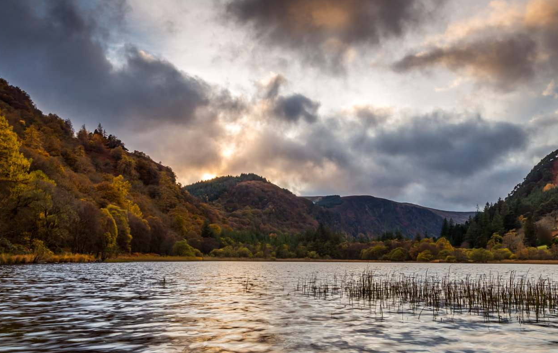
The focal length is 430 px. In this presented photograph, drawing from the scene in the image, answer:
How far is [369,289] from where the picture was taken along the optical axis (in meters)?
26.6

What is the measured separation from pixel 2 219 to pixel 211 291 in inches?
1620

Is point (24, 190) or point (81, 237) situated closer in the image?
point (24, 190)

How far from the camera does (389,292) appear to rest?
28.6m

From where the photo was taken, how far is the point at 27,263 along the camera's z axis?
191 feet

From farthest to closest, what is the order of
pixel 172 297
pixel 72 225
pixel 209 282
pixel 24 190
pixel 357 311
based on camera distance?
pixel 72 225 → pixel 24 190 → pixel 209 282 → pixel 172 297 → pixel 357 311

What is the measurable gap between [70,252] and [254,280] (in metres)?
46.7

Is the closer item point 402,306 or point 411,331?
point 411,331

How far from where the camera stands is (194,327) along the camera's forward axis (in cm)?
1421

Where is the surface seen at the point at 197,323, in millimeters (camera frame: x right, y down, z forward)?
(-2845, 5150, 14898)

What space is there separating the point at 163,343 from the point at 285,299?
553 inches

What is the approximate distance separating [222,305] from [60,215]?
54.5m

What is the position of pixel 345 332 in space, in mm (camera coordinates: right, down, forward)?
(2139, 5069, 13861)

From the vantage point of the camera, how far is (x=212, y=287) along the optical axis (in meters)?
32.3

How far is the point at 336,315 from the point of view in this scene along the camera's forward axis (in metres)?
18.4

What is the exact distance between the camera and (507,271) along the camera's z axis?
244 feet

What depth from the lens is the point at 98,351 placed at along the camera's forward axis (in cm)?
1013

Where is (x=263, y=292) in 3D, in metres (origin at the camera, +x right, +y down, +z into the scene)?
(-1.05, 7.93, 29.14)

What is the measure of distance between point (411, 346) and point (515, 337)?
4.22 meters

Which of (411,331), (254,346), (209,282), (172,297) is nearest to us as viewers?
(254,346)

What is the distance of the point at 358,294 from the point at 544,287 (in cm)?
1077

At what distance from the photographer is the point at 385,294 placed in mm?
26971

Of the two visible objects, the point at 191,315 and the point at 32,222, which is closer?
the point at 191,315
